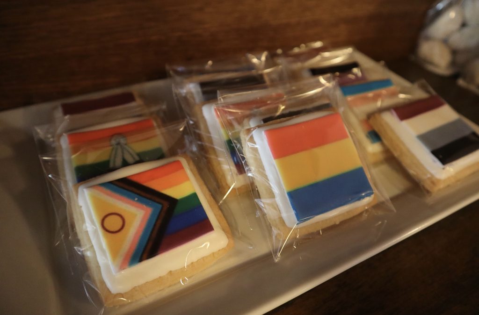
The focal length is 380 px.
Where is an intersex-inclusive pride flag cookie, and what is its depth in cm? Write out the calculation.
Location: (147, 214)
Opposite edges: (98, 228), (199, 198)
Size in the image = √((199 − 98)² + (228 − 198)²) = 105 px
Physical size ≈ 5.2 cm
Depth = focal length × physical size ÷ size in the image = 380 × 5.2 ÷ 105 = 18.8 cm
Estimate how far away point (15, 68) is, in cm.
22.8
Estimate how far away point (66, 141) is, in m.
0.213
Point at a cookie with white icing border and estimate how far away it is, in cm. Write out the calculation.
Location: (148, 227)
Opposite edges: (84, 253), (215, 203)
Size in the image = √((215 − 84)² + (253 − 203)²) = 140 px
Physical size ≈ 6.9 cm
Depth = focal length × physical size ÷ size in the image = 380 × 6.9 ÷ 140 = 18.7 cm
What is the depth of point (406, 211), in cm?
22.4
